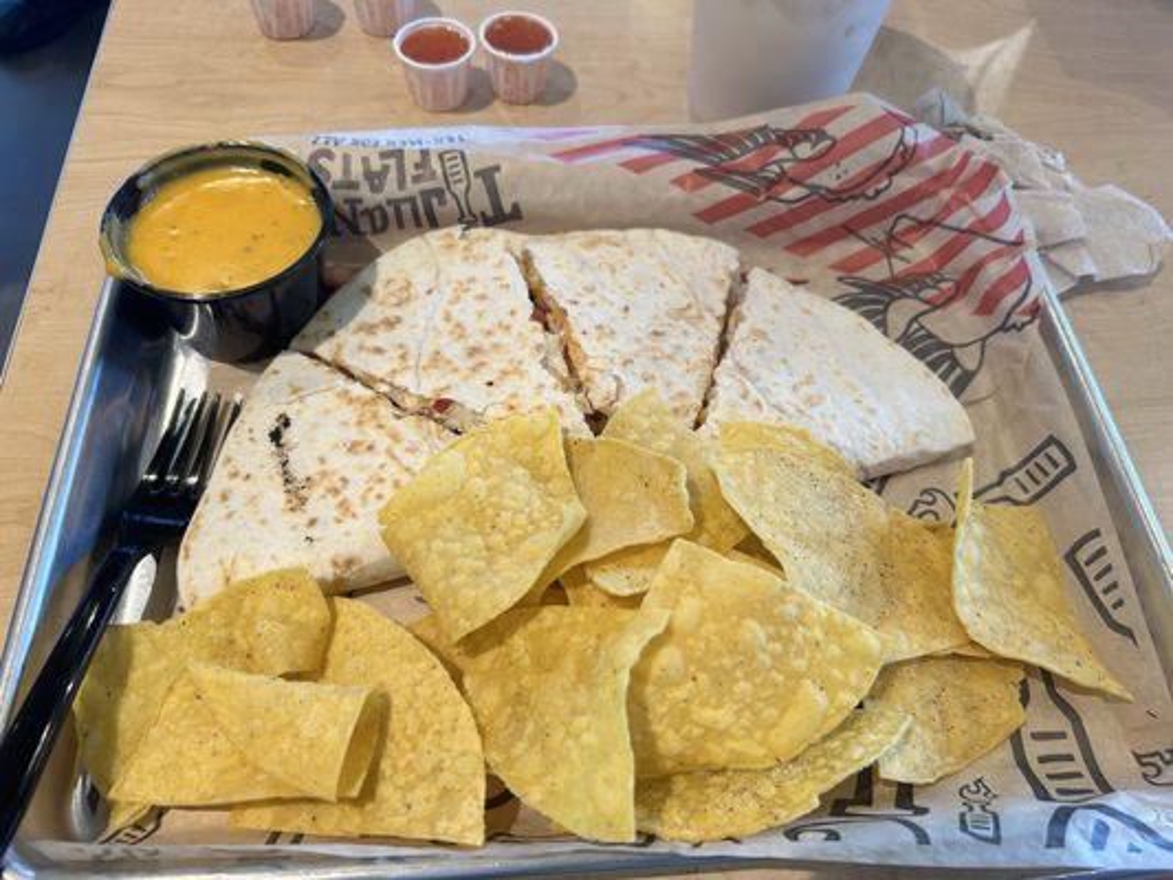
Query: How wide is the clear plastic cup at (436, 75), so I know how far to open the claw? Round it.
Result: 4 centimetres
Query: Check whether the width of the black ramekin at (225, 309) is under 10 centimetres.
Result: yes
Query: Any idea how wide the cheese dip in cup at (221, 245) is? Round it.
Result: 8 centimetres
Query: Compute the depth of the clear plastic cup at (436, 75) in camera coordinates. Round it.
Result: 50 centimetres
